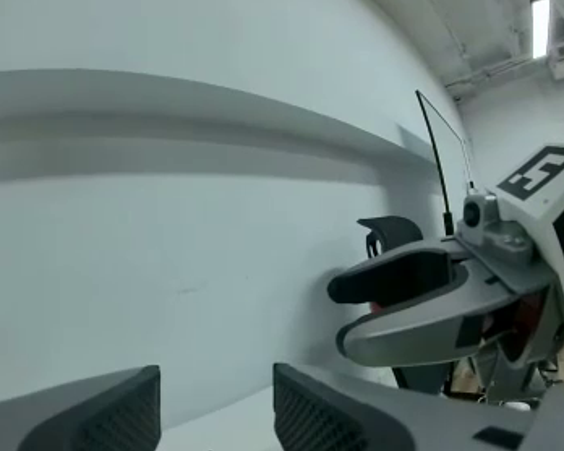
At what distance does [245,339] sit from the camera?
61.2 centimetres

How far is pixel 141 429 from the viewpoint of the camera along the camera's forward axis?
0.06 metres

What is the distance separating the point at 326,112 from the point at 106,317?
82.0cm

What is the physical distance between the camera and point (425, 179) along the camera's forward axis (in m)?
2.01

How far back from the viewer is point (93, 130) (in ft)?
1.39

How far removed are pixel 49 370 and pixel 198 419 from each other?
0.34 metres

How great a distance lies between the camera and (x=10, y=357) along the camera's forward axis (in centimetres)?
23.8

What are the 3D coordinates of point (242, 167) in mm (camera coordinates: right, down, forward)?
(-111, -169, 698)

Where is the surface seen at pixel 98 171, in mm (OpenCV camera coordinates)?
(-387, -128, 425)

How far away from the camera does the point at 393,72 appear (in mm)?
1449

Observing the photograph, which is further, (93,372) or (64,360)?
(93,372)

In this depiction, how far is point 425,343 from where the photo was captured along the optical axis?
10.2 cm

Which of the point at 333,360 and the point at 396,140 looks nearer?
the point at 333,360

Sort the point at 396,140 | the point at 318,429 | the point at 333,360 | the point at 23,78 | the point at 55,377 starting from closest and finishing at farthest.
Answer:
the point at 318,429, the point at 23,78, the point at 55,377, the point at 333,360, the point at 396,140

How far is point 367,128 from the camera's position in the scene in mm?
938

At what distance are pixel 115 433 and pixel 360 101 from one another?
1132 mm

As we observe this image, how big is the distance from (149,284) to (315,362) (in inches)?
24.61

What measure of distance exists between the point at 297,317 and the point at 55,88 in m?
0.85

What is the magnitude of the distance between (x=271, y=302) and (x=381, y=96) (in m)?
1.11

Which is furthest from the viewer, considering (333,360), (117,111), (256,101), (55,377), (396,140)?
(396,140)

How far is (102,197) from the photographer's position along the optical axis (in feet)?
1.40

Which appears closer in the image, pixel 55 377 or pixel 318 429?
pixel 318 429

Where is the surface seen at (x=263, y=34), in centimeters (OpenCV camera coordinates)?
(-2.6, -55.7, 63.0)
